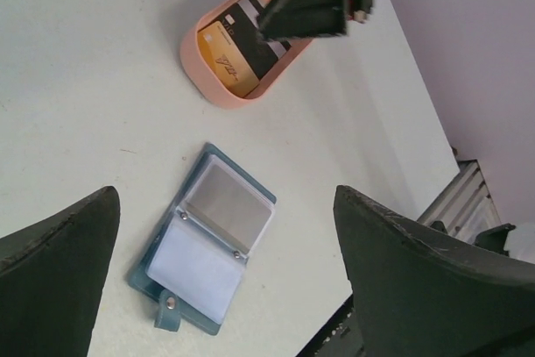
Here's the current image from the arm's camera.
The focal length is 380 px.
Along the approach direction, how far is the grey card at pixel (228, 208) past the fingertips?
Looks like 11.4 centimeters.
